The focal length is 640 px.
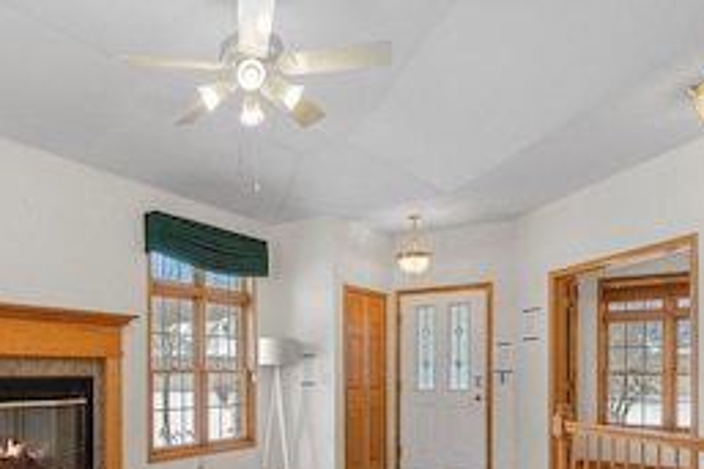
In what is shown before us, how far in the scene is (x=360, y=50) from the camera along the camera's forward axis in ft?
9.78

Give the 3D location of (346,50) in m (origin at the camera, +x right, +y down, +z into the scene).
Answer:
(-0.07, -0.73, 2.97)

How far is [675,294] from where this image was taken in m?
9.38

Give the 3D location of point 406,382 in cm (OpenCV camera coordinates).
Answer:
(55, 171, 732)

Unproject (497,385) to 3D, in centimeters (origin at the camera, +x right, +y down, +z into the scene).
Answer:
(140, 160, 682)

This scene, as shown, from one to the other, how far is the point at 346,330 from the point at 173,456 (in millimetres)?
2240

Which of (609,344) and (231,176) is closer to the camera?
(231,176)

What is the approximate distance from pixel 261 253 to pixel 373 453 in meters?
2.46

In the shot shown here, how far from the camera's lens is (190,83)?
12.9 feet

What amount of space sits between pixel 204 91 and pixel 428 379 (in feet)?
16.1

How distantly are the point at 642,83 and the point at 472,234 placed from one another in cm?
326

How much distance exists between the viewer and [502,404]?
674 cm

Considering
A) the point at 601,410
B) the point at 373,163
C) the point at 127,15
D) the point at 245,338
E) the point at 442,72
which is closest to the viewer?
the point at 127,15

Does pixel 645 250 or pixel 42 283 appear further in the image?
pixel 645 250

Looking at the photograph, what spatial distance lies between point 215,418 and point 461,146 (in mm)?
3140

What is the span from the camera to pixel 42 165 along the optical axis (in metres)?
4.36

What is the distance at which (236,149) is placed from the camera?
4.95m

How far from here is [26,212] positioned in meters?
4.18

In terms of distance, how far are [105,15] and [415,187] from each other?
3225 millimetres

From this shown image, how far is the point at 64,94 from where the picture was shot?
3814 millimetres

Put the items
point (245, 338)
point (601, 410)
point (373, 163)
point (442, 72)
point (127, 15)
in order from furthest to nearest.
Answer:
point (601, 410), point (245, 338), point (373, 163), point (442, 72), point (127, 15)

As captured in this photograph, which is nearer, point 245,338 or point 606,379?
point 245,338

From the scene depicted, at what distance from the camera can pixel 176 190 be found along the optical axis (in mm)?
5508
